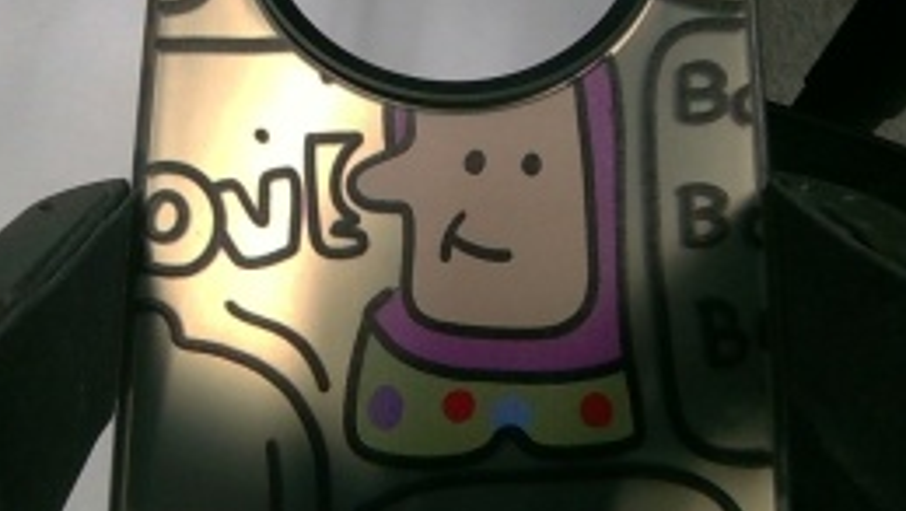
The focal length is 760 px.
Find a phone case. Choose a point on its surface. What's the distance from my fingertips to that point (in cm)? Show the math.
Where the fingertips would meet: at (429, 222), depth: about 11.4 cm
Phone case: at (449, 379), depth: about 8.2 cm
Ahead = object depth - fingertip depth = 8.2 - 11.4 = -3.2 cm
Right of the fingertips: about 0.0 cm
Down from the fingertips: about 1.5 cm
Total distance = sqrt(ahead^2 + right^2 + down^2) = sqrt((-3.2)^2 + 0.0^2 + 1.5^2) = 3.5 cm
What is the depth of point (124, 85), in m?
0.21
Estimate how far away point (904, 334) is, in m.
0.06
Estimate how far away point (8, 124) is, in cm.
20.7
